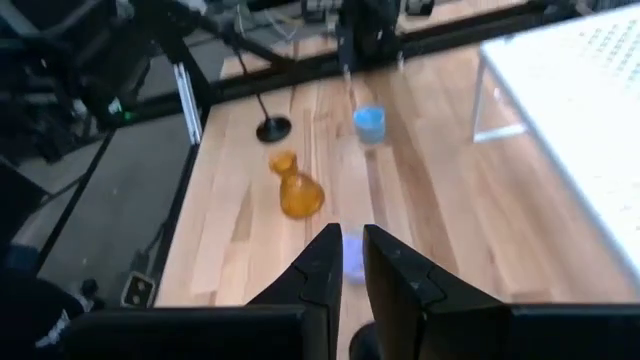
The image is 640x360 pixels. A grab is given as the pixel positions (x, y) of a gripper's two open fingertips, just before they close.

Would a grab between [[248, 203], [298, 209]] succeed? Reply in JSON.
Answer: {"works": false, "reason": "misses"}

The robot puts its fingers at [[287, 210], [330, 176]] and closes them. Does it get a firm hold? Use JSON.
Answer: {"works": false, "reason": "misses"}

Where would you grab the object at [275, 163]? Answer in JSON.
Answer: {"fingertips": [[265, 183], [312, 162]]}

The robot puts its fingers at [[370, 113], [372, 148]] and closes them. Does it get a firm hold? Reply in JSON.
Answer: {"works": true}

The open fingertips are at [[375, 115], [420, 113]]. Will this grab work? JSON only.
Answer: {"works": false, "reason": "slips"}

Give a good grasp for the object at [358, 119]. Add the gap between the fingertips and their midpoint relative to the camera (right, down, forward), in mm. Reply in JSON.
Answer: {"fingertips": [[351, 130], [392, 129]], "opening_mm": 69, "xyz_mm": [75, -85, 538]}

